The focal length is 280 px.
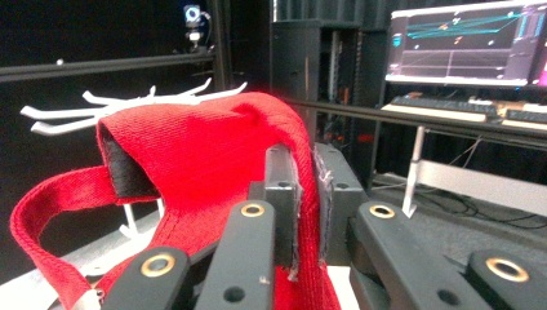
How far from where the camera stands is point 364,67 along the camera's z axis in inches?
74.05

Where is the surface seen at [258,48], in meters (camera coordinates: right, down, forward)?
(-0.073, -0.541, 1.428)

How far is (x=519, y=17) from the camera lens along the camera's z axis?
1186 millimetres

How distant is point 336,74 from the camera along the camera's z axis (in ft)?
6.908

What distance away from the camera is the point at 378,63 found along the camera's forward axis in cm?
159.3

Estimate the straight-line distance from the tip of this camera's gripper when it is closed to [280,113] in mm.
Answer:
31

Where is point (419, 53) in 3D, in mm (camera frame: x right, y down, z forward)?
(753, -518, 1429)

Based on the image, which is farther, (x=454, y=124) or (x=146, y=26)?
(x=146, y=26)

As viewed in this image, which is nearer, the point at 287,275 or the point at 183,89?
the point at 287,275

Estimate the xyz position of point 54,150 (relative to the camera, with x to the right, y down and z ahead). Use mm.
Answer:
(-848, -16, 1081)

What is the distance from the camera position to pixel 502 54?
49.12 inches

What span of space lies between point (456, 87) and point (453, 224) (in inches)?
33.10

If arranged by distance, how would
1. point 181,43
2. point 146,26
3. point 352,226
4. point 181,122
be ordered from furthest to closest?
point 181,43, point 146,26, point 181,122, point 352,226

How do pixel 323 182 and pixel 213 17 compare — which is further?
pixel 213 17

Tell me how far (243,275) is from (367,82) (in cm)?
194.7

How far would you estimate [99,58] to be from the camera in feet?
3.620

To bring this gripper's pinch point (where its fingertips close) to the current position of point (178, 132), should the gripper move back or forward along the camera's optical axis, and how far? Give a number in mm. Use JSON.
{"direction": "forward", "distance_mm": 28}

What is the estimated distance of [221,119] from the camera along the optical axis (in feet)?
0.464

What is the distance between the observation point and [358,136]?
79.92 inches

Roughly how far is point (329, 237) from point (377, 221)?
0.019 metres

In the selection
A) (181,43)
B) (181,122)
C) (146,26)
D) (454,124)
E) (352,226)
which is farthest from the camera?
(181,43)

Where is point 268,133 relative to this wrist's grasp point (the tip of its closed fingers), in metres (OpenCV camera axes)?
(-0.011, -0.017, 0.025)

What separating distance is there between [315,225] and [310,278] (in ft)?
0.056

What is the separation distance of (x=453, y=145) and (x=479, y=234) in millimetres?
557

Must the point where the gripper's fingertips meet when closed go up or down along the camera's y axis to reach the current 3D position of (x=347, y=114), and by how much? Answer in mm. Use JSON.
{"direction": "up", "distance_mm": 178}

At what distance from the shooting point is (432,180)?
5.361 ft

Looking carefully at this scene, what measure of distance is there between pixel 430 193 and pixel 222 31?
177.9 cm
